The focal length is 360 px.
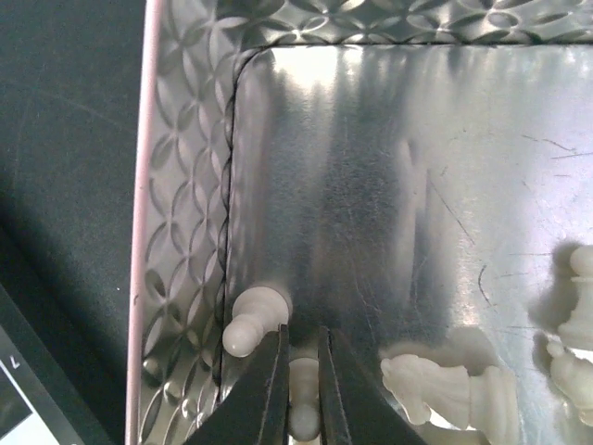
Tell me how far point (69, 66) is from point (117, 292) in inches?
2.92

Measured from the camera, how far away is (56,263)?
4.69 inches

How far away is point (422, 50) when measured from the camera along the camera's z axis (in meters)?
0.10

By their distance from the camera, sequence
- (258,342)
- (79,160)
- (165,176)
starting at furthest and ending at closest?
1. (79,160)
2. (258,342)
3. (165,176)

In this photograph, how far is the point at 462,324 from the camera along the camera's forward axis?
3.83 inches

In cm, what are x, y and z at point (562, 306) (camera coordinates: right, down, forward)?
(7.0, 2.1, 9.3)

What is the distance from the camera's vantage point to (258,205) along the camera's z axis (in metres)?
0.10

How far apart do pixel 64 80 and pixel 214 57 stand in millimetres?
63

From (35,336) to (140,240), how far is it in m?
0.07

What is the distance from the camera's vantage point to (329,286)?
0.338 feet

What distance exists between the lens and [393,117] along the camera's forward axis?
9.8cm

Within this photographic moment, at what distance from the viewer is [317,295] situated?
4.08 inches

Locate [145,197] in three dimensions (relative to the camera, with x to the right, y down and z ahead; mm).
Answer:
(-26, -4, 62)

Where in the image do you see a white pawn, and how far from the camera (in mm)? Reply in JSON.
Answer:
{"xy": [302, 389], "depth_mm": 82}

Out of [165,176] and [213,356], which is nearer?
[165,176]

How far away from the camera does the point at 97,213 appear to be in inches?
4.57

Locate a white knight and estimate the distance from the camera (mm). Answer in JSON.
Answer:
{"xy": [445, 385], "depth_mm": 92}

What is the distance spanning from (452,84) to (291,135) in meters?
0.04

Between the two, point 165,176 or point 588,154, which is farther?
point 588,154
